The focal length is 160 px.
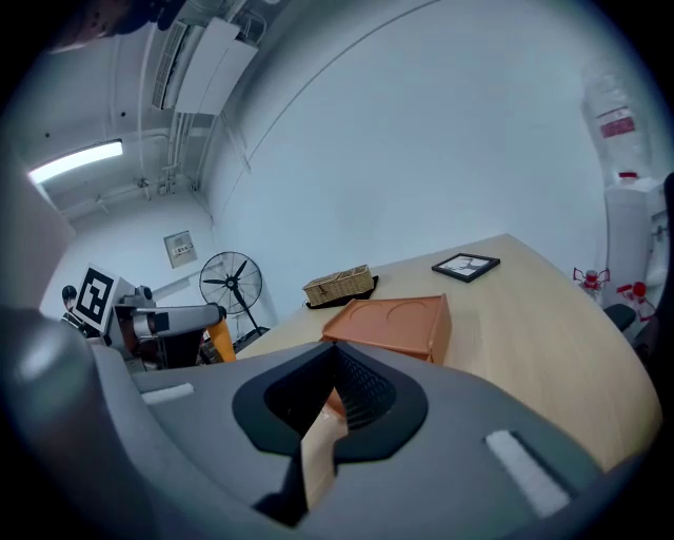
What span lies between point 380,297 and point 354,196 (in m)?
0.628

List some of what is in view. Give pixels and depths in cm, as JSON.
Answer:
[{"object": "screwdriver handle", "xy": [218, 341], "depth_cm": 15.8}, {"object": "container", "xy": [396, 323], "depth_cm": 27.7}]

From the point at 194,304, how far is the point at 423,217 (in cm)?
317.3

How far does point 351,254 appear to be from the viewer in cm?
105.8

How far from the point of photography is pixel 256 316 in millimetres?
2459

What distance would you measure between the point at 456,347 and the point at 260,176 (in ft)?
5.709

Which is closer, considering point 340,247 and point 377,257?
point 377,257

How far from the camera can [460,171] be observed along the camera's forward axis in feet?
1.806

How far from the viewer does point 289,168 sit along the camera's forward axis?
1094 millimetres

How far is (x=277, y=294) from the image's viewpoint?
185.3 cm

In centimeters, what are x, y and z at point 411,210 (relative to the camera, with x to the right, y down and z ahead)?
(37.2, -27.6, 75.0)

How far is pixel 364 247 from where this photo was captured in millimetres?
981

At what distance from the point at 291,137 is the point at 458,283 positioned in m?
1.361

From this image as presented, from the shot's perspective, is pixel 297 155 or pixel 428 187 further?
pixel 297 155

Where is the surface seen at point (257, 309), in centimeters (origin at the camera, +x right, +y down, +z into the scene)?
(-132.1, 73.9, 238.7)

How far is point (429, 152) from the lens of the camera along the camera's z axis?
595 millimetres

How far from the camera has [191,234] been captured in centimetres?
213.5
